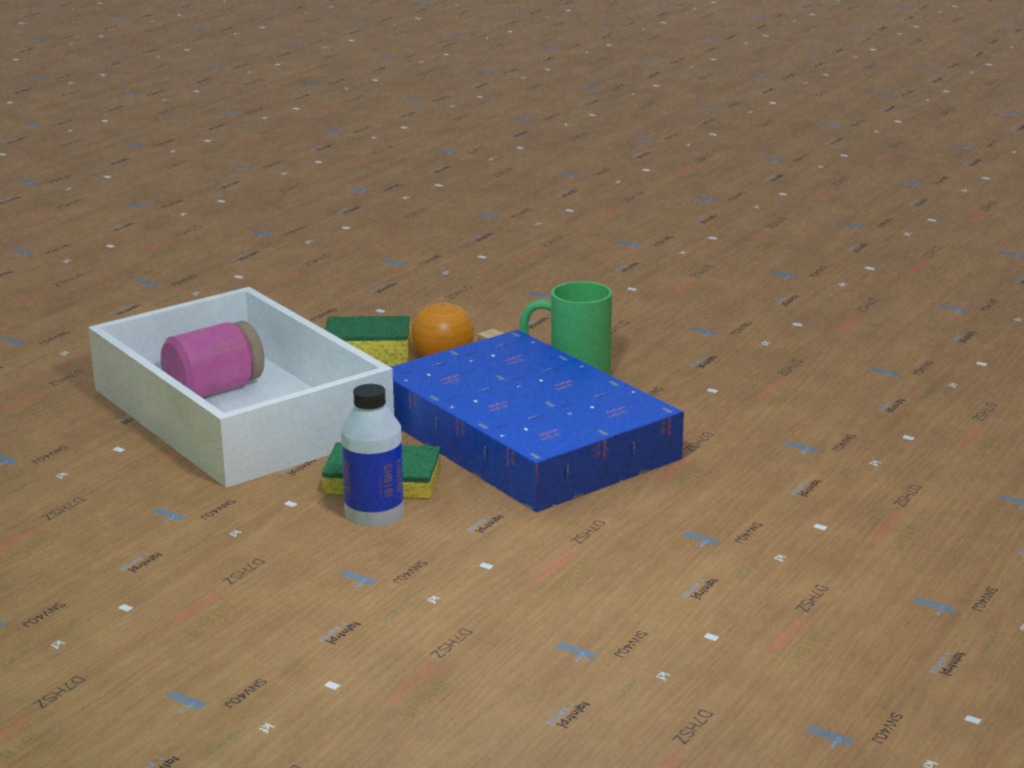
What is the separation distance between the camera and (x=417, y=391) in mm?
1832

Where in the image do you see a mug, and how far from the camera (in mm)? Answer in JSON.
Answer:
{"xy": [578, 321], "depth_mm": 1931}

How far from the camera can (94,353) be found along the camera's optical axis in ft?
6.395

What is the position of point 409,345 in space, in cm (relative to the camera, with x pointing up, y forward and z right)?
(4.4, 204.9, -11.8)

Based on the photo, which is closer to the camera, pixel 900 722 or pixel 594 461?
pixel 900 722

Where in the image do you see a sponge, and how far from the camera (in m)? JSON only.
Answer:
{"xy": [375, 336], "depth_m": 2.008}

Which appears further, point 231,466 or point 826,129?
point 826,129

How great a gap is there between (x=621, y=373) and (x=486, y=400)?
0.811ft

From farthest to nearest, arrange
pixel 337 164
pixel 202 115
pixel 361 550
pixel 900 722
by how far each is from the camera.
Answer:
pixel 202 115 → pixel 337 164 → pixel 361 550 → pixel 900 722

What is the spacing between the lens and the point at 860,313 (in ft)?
7.107

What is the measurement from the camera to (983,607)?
1.539m

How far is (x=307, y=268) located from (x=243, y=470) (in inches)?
24.04

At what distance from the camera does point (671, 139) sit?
2859mm

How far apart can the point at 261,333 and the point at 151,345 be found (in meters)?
0.127

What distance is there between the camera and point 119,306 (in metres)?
2.204

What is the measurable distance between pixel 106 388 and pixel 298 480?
306mm

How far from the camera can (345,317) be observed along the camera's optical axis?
2.060 m

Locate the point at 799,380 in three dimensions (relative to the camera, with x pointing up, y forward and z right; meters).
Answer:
(0.004, 1.984, 0.321)

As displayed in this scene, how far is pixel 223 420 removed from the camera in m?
1.727
